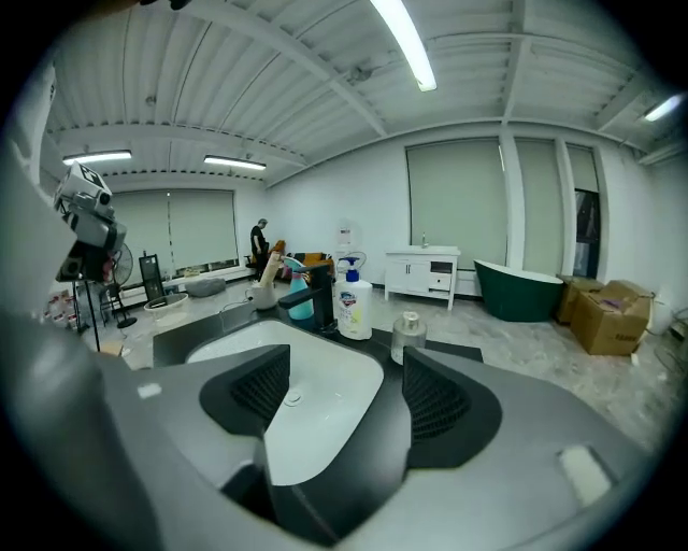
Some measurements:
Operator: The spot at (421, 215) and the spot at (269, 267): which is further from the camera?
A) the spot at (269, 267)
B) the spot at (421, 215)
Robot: B
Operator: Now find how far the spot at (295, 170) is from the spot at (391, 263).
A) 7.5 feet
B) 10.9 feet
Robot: B
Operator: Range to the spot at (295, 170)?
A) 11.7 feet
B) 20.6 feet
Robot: A
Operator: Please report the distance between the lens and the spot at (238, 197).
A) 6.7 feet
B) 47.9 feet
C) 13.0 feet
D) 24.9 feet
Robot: C
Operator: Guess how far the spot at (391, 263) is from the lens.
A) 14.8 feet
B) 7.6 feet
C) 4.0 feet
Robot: B
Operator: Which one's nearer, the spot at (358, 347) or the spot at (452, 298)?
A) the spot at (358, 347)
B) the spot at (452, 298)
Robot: A
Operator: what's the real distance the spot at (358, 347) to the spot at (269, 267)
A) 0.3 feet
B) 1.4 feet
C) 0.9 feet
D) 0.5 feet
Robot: B
